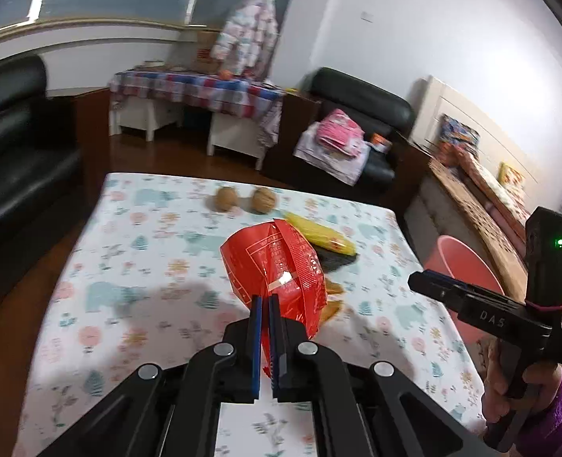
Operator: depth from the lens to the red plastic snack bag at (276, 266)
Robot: The red plastic snack bag at (276, 266) sits about 0.132 m away.
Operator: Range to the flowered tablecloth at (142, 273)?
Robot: Roughly 0.216 m from the viewpoint.
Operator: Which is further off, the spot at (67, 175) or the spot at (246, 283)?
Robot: The spot at (67, 175), by depth.
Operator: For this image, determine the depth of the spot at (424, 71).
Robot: It's roughly 1.420 m from the lens.
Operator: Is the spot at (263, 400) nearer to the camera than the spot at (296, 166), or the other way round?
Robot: Looks like the spot at (263, 400).
